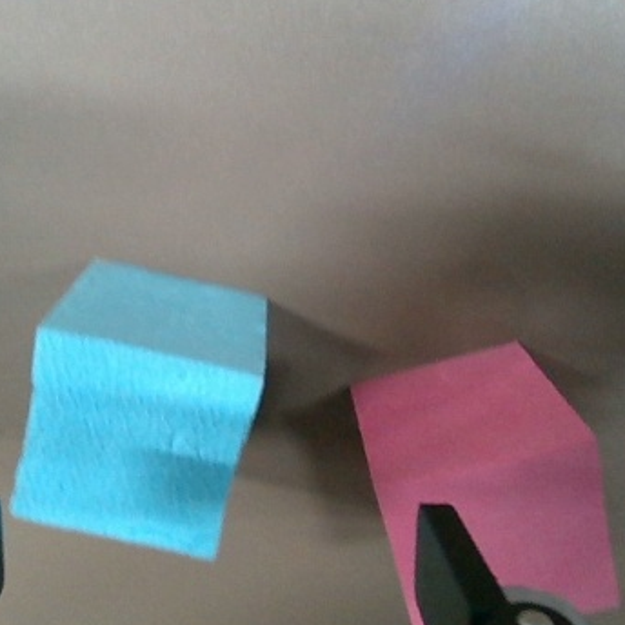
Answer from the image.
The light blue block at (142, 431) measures 0.06 m across.
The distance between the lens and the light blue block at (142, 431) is 0.18 m.
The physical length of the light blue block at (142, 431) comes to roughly 0.08 m.
